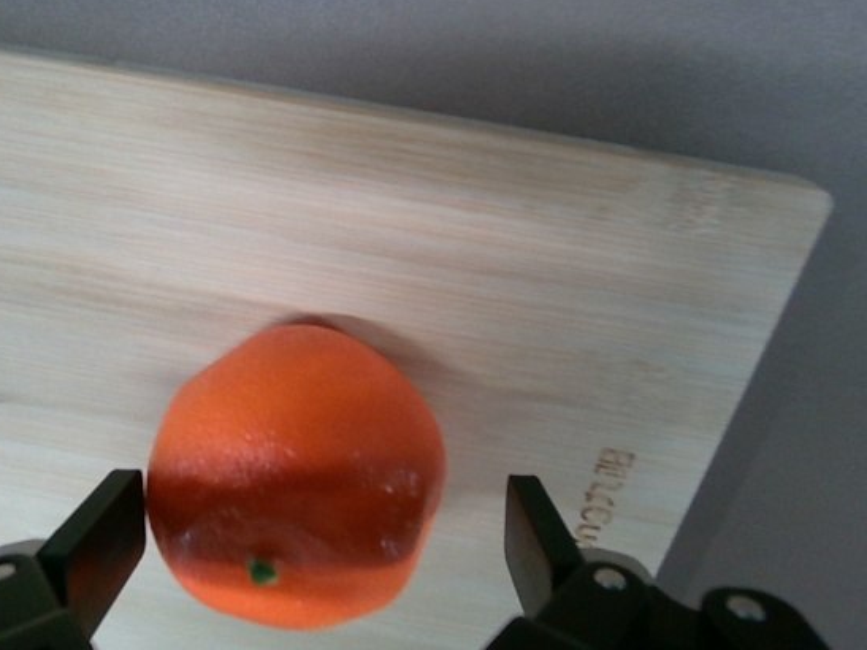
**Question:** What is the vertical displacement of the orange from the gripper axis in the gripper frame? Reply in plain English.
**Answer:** Just 2.2 centimetres up.

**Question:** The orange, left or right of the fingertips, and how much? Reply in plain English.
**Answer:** That's 0.4 centimetres to the left.

